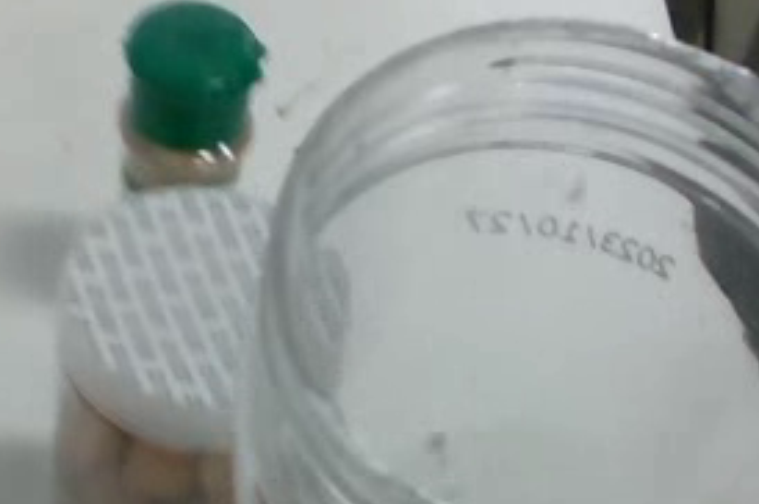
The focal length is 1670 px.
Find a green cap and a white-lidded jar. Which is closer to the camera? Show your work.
Green cap: at (195, 56), depth ≈ 43.8 cm
White-lidded jar: at (164, 272), depth ≈ 37.1 cm
Comparison: 37.1 < 43.8
Closer: white-lidded jar
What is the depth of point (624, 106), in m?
0.17
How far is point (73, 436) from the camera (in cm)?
39.1
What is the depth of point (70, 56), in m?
0.58
